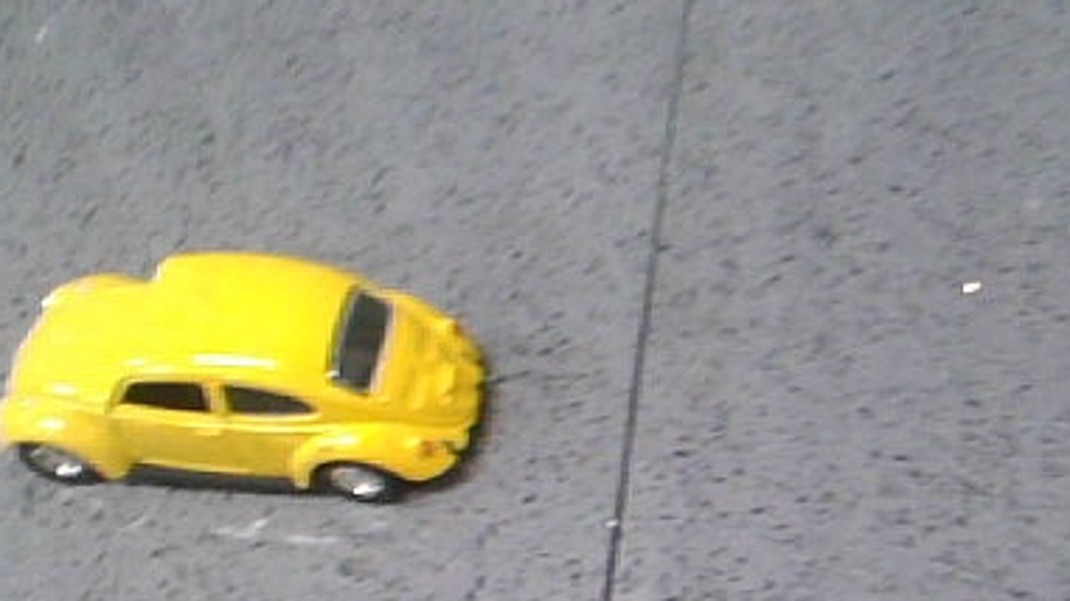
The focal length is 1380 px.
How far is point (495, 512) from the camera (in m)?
0.306
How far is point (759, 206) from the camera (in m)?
0.355
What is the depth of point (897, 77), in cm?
38.0
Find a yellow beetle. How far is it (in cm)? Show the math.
Position in the image: (234, 360)
Opposite edges: (15, 358), (480, 388)
Apparent size = √((480 − 15)² + (388 − 358)²) = 466 px
True size ≈ 10.3 cm
Depth = focal length × true size / apparent size = 1380 × 10.3 / 466 = 30.5 cm
